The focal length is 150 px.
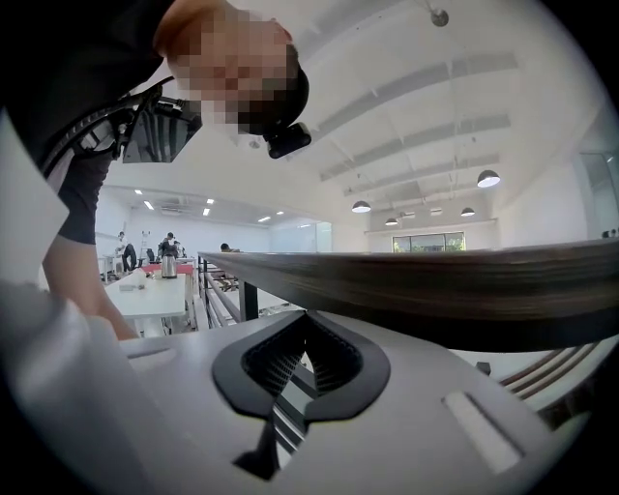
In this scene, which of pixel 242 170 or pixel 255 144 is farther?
pixel 242 170

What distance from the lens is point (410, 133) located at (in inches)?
84.93

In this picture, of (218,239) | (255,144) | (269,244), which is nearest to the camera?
(255,144)

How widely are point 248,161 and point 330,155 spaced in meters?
1.871

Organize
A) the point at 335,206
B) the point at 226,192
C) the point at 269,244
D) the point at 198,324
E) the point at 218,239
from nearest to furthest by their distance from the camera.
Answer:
1. the point at 198,324
2. the point at 226,192
3. the point at 335,206
4. the point at 218,239
5. the point at 269,244

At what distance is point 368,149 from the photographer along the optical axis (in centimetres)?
285.3

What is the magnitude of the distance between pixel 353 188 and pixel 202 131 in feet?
14.120

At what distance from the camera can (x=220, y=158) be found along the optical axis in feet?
7.593

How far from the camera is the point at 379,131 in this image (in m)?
2.290

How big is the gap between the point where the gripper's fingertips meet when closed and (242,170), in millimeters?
3240

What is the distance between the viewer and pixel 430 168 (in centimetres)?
290.6

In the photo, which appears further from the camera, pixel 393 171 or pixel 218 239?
pixel 218 239

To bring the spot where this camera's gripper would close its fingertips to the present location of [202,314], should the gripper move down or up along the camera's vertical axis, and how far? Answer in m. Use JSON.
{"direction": "down", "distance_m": 0.860}

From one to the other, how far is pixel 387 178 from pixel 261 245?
6.116m

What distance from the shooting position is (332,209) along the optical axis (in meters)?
4.590

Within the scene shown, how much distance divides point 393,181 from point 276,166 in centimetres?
319.7

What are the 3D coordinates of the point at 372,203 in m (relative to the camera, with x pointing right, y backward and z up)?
(2.508, -5.356, 1.558)

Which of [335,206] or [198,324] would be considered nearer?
[198,324]

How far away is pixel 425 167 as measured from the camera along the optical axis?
2.980 m

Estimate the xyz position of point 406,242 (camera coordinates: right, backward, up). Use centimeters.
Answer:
(412.6, -551.6, 5.5)

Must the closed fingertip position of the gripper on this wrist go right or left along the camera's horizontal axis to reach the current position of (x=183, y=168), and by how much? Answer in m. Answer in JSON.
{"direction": "left", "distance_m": 2.112}

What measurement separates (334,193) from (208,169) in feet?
11.879

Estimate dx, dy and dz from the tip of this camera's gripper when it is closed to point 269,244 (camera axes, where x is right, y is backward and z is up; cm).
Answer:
(-200.3, -734.4, 2.2)

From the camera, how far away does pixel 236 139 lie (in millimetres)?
2331

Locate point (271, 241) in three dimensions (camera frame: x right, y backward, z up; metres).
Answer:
(-1.932, -7.545, 0.120)

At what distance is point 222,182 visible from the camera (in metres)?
2.391

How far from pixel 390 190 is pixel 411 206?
4.942 feet
